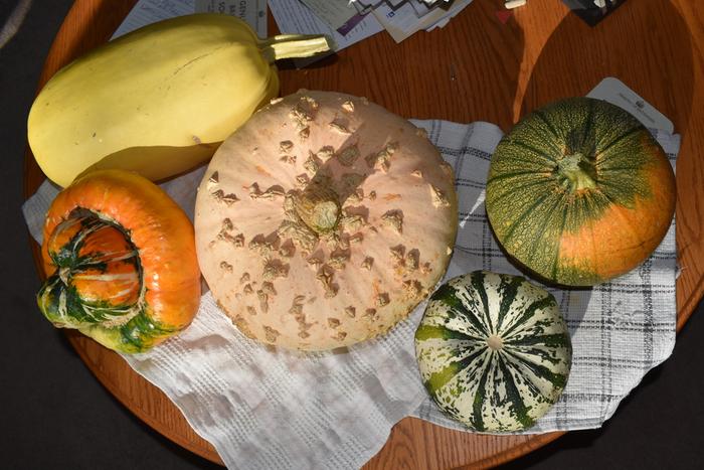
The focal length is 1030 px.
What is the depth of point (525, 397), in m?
0.938
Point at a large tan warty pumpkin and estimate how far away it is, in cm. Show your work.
Location: (324, 221)
Edges: (215, 296), (432, 147)
Size in the image = √((432 - 215)² + (296 - 147)²) = 263 px
Physical size ≈ 23.7 cm
Distance = focal length · physical size / size in the image = 1030 · 23.7 / 263 = 92.8 cm
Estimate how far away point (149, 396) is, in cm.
104.4
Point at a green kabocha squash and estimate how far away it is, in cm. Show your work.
Location: (580, 192)
Edges: (488, 178), (673, 206)
Size in the image = √((673 - 488)² + (206 - 178)²) = 187 px
Physical size ≈ 16.7 cm
Distance = focal length · physical size / size in the image = 1030 · 16.7 / 187 = 92.0 cm
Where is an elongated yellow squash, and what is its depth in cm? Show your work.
Location: (157, 96)
Edges: (30, 147), (326, 38)
Size in the image = √((326 - 30)² + (147 - 38)²) = 315 px
Physical size ≈ 30.0 cm
Distance = focal length · physical size / size in the image = 1030 · 30.0 / 315 = 98.1 cm
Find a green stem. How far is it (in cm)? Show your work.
Location: (294, 45)
Edges: (259, 48), (333, 42)
Size in the image = √((333 - 259)² + (48 - 42)²) = 74 px
Physical size ≈ 7.3 cm
Distance = focal length · physical size / size in the image = 1030 · 7.3 / 74 = 101.6 cm
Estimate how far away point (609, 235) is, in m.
0.914
